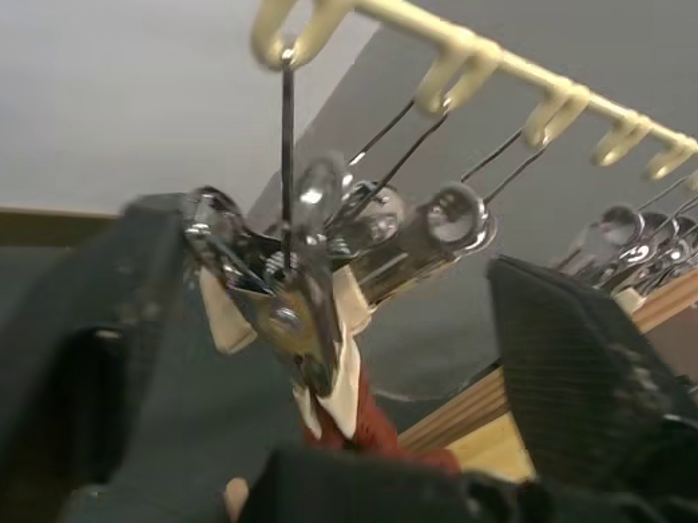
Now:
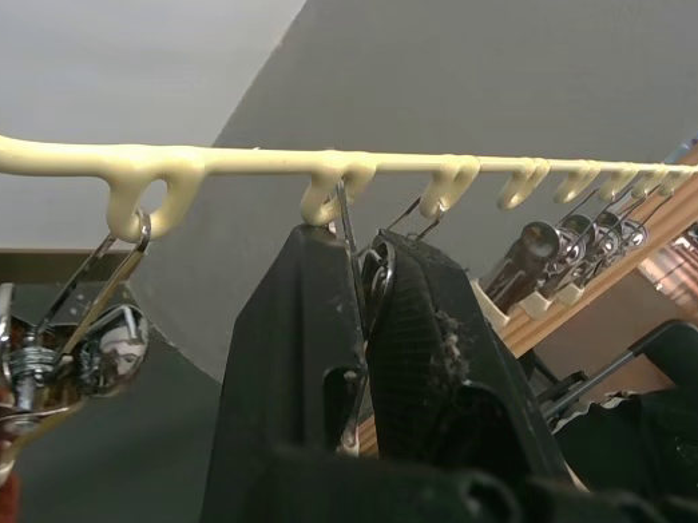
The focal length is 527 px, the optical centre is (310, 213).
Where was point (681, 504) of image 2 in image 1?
on the gripper
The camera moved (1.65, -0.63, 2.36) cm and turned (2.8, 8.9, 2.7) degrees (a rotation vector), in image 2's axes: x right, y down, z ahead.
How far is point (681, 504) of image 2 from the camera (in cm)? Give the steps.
In image 1: it moves with the camera, so can't triangulate
Estimated depth ≈ 5.5 cm
